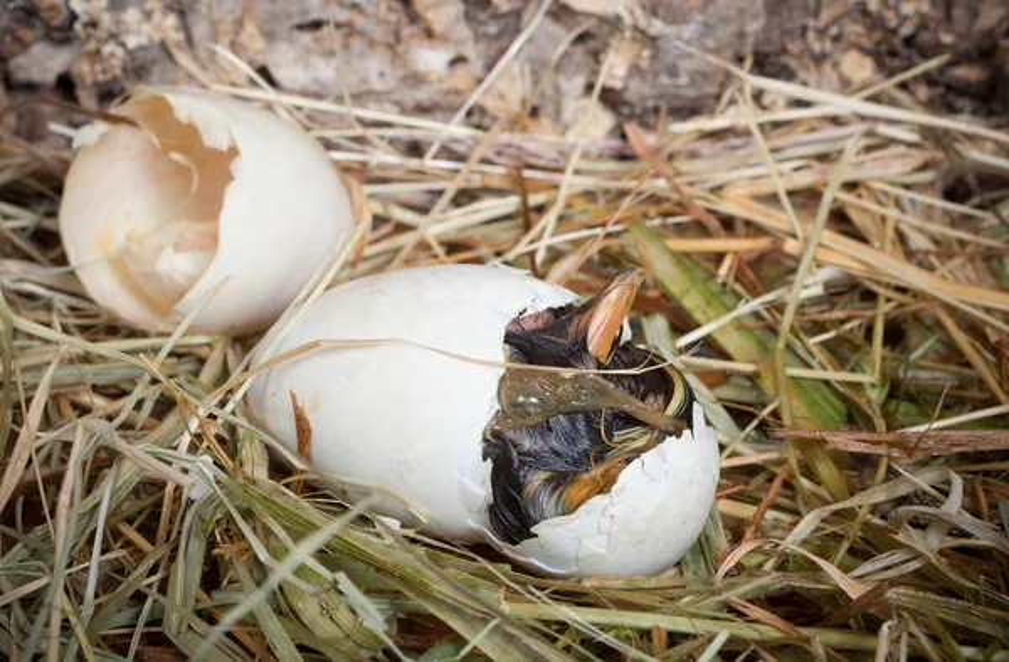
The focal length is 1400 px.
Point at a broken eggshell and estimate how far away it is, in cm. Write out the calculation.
Pixel: (449, 414)
Endpoints: (278, 326), (692, 541)
Size in the image = √((692 - 278)² + (541 - 326)²) = 466 px
Actual size ≈ 6.1 cm
Depth = focal length × actual size / size in the image = 1400 × 6.1 / 466 = 18.3 cm
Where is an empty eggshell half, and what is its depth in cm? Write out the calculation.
Pixel: (200, 212)
Endpoints: (63, 205), (352, 219)
Size in the image = √((352 - 63)² + (219 - 205)²) = 289 px
Actual size ≈ 4.5 cm
Depth = focal length × actual size / size in the image = 1400 × 4.5 / 289 = 21.8 cm
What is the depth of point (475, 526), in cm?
18.1
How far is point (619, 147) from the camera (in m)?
0.259
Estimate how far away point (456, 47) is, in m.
0.248
